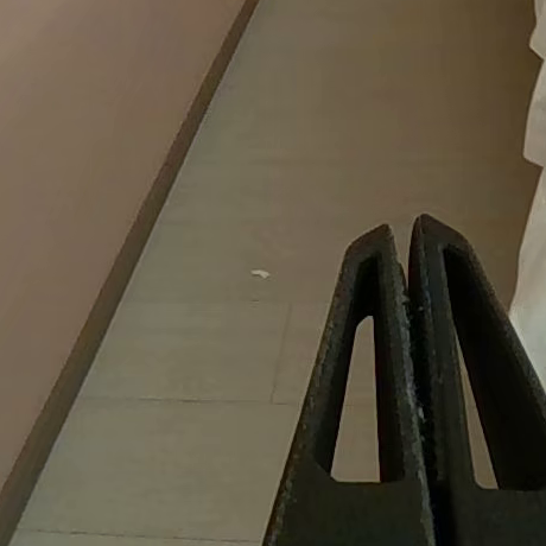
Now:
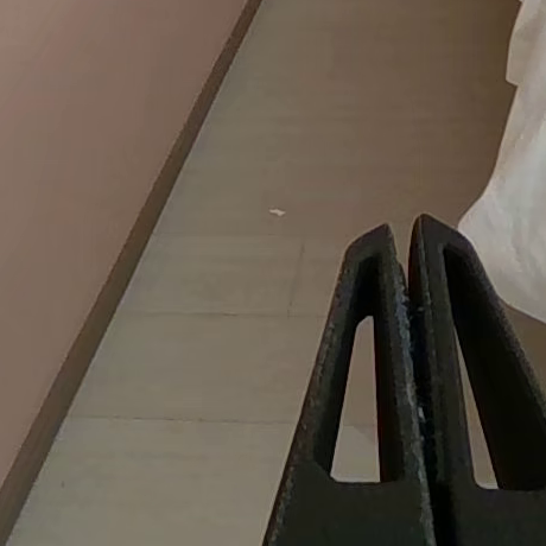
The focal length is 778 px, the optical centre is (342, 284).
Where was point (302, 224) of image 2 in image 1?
[288, 288]
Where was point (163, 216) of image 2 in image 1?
[134, 277]
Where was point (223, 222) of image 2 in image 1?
[201, 285]
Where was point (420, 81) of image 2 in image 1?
[418, 116]
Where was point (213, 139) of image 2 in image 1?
[191, 184]
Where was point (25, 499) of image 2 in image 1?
out of view
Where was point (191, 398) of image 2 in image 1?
[159, 508]
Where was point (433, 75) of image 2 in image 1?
[432, 109]
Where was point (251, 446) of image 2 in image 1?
out of view
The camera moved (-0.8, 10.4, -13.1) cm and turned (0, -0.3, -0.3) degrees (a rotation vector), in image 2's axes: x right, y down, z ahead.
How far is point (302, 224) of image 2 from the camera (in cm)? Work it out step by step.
Match in image 1: (288, 288)
Lens distortion: small
Without the rotation = (288, 288) rotated by (0, 0.3, 0.3) degrees = (292, 288)
Shift in y = 288 - 224 = 64 px
Pixels from centre = 288 - 284 = 4 px
Depth = (focal length * move down - pixels from centre * move ahead) / shift = (778 * 10.4 - 4 * (-13.1)) / 64 = (8091.2 - (-52.4)) / 64 = 8143.6 / 64 = 127.2 cm
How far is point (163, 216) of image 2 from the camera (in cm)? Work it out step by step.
Match in image 1: (134, 277)
Lens distortion: small
Without the rotation = (134, 277) rotated by (0, 0.3, 0.3) degrees = (138, 276)
Shift in y = 276 - 216 = 60 px
Pixels from centre = 276 - 284 = -8 px
Depth = (focal length * move down - pixels from centre * move ahead) / shift = (778 * 10.4 - (-8) * (-13.1)) / 60 = (8091.2 - 104.8) / 60 = 7986.4 / 60 = 133.1 cm
